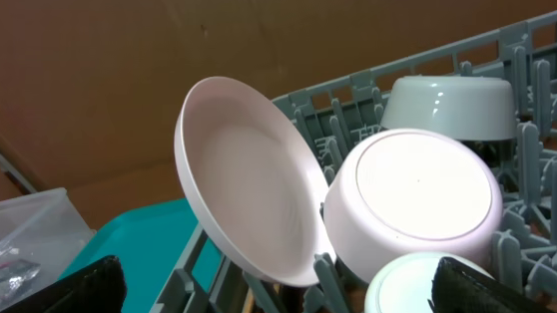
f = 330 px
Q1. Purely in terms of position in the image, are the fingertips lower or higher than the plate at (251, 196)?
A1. Lower.

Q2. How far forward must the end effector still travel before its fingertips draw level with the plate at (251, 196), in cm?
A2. 15.1 cm.

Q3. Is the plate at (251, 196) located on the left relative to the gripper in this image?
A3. Yes.

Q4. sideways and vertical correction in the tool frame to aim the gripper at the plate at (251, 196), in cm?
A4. 2.2 cm to the left, 6.7 cm down.

